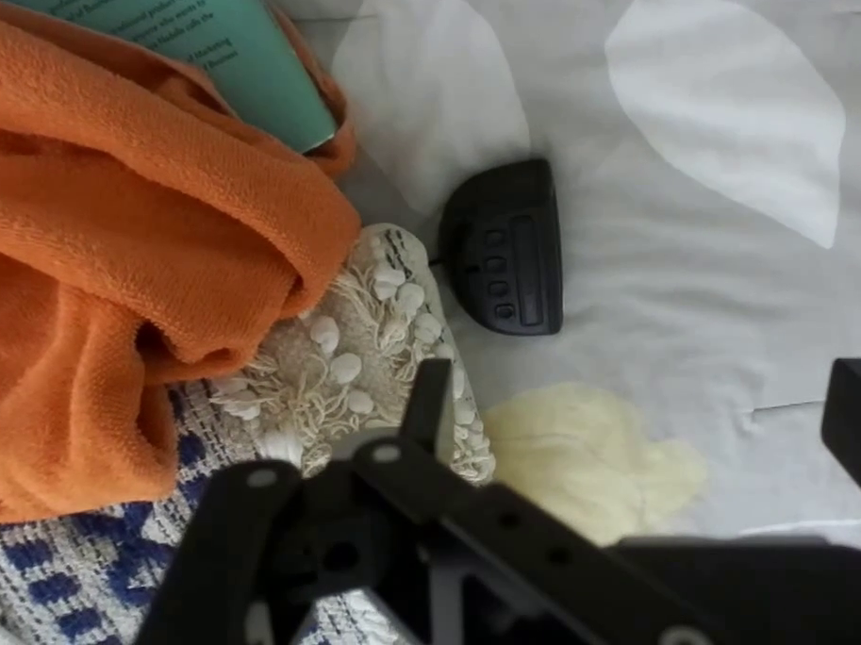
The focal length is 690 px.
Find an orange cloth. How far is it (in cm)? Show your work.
Position in the image: (119, 228)
Endpoints: (127, 43), (127, 500)
Apparent span = 500 − 43 = 457 px
Actual span ≈ 17.9 cm
Distance = focal length × actual span / apparent span = 690 × 17.9 / 457 = 27.0 cm
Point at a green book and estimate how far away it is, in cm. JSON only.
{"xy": [182, 9], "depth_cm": 28.3}
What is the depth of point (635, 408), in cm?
48.1
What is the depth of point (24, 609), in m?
0.320
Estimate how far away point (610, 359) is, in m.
0.455
